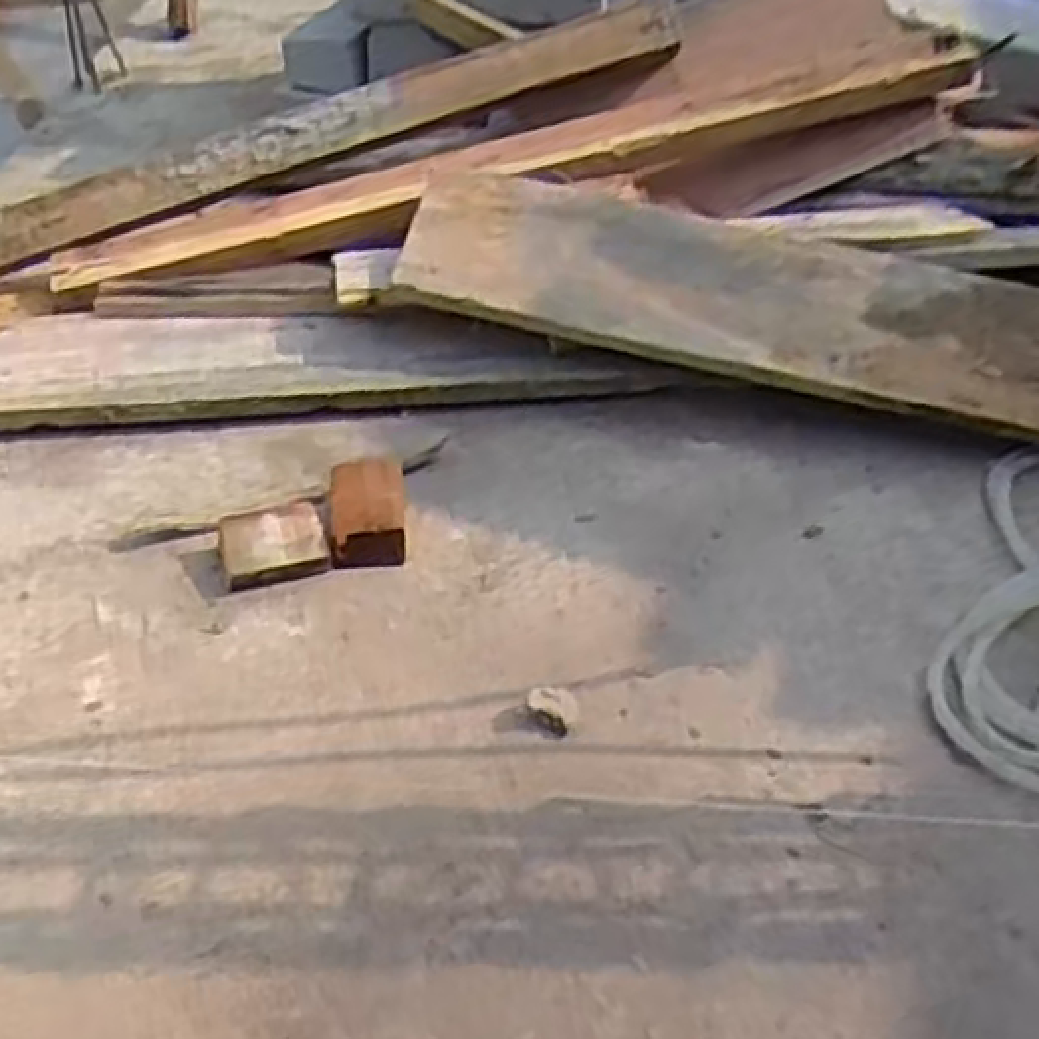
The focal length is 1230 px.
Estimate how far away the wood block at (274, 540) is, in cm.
99.3
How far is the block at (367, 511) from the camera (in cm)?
101.4
